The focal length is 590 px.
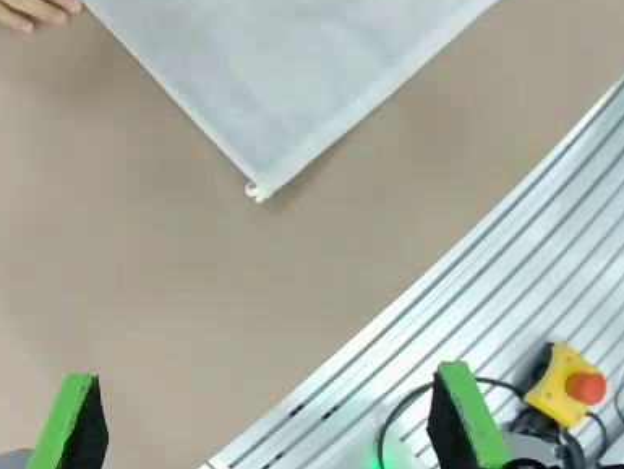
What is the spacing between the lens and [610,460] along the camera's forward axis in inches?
26.85

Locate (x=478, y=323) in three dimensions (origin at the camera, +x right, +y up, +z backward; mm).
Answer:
(205, -109, -696)

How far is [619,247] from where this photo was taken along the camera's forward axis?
70.3 cm

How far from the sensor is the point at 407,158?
1.780ft

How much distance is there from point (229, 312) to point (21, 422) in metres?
0.252

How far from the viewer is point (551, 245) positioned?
2.287 ft

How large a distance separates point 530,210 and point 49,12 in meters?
0.583

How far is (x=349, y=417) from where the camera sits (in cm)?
69.3

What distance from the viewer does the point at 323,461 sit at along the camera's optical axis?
2.274 feet

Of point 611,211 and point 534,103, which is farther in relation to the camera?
point 611,211

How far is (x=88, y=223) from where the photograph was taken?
530 millimetres

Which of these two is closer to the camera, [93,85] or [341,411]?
[93,85]

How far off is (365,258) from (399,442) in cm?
28.2

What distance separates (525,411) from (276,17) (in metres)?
0.559

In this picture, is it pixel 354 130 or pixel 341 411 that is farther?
pixel 341 411

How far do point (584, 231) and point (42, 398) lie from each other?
66.0 cm

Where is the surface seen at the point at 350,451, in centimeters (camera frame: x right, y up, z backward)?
(5.1, -26.7, -69.3)

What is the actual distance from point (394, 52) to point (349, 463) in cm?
48.0

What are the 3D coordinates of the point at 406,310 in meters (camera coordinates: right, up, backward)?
(0.112, -0.090, -0.690)

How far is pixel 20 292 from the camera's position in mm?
529

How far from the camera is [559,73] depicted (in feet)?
1.795
